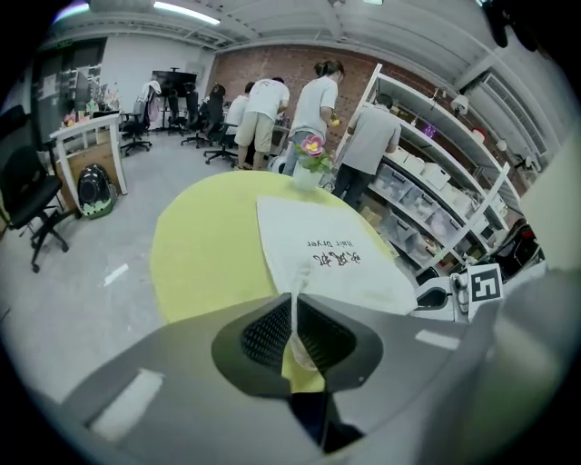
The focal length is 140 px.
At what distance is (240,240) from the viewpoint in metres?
0.190

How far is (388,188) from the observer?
4.742 ft

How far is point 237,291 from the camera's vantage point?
0.451 feet

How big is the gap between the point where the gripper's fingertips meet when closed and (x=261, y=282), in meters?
0.066

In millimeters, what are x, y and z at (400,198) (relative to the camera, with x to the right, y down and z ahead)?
(1322, -376, 1425)

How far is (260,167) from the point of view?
5.932 feet

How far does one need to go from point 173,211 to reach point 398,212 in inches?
84.67

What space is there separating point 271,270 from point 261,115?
1.760m

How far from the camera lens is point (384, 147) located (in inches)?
41.38

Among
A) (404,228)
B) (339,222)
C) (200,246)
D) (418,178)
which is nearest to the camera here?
(200,246)

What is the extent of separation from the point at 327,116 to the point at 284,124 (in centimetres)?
157.7

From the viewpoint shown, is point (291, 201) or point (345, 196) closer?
point (291, 201)

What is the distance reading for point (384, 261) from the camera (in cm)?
25.2

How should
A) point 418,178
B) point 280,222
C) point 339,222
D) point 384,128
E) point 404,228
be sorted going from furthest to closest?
1. point 404,228
2. point 418,178
3. point 384,128
4. point 339,222
5. point 280,222

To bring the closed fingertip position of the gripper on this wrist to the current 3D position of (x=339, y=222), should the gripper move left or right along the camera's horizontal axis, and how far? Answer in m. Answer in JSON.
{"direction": "right", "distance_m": 0.098}

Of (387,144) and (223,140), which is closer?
(387,144)

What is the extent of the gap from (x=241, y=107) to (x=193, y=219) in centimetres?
212.8

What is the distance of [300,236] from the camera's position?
23.3 centimetres

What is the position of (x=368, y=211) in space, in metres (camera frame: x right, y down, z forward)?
(0.971, -0.232, 1.656)

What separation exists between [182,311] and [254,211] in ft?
0.625

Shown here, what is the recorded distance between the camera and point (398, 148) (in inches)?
49.04

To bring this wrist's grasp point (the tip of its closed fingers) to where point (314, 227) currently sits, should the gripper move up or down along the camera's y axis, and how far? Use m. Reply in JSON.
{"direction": "up", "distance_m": 0.056}

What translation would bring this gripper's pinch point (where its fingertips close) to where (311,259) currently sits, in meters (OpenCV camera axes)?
(0.020, -0.007, 0.093)

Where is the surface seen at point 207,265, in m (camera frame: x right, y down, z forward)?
(-0.103, 0.044, 0.146)

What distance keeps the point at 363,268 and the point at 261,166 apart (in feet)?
6.636

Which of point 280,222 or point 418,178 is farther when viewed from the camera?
point 418,178

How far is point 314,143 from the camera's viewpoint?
32.1 centimetres
